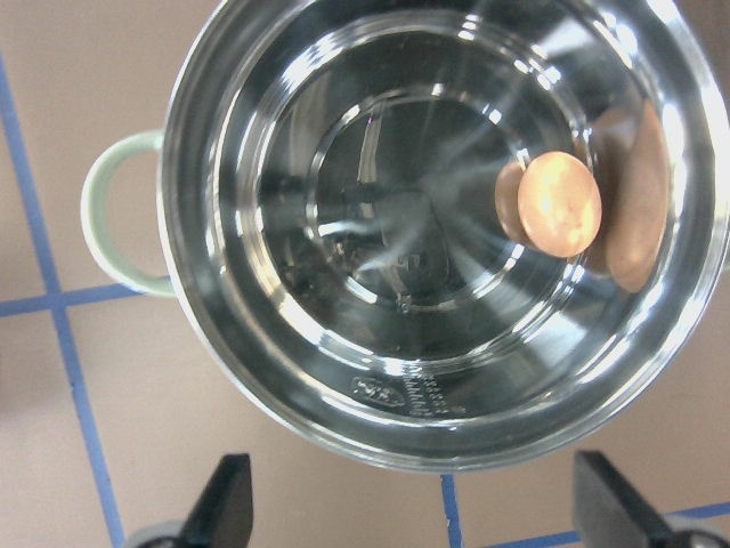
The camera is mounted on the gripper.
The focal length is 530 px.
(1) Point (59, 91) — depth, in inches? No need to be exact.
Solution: around 12 in
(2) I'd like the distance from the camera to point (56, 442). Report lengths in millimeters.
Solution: around 344 mm
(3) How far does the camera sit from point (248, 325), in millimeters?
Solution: around 242 mm
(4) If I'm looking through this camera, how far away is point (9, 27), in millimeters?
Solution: around 309 mm
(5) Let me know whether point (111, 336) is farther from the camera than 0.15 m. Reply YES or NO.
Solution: YES
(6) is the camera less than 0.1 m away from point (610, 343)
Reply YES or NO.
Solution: NO
